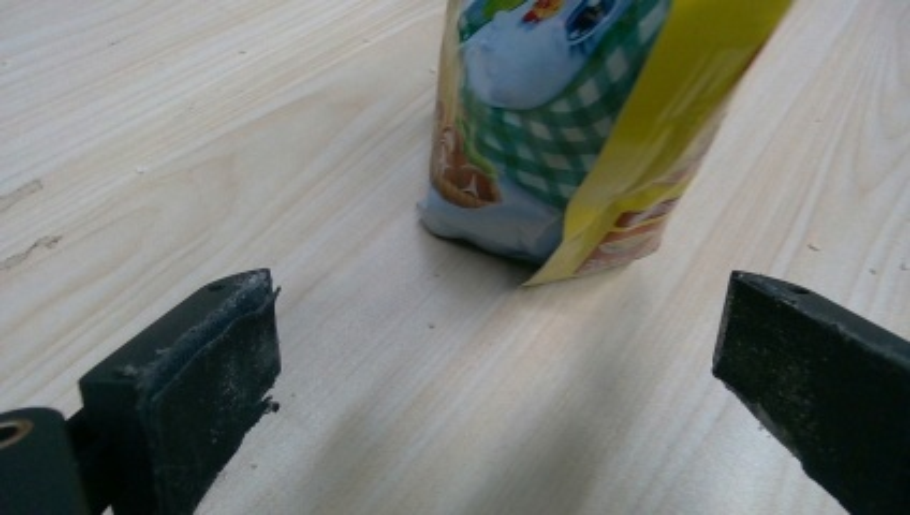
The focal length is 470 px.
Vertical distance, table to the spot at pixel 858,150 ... 0.000 m.
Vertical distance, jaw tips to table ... 0.026 m.
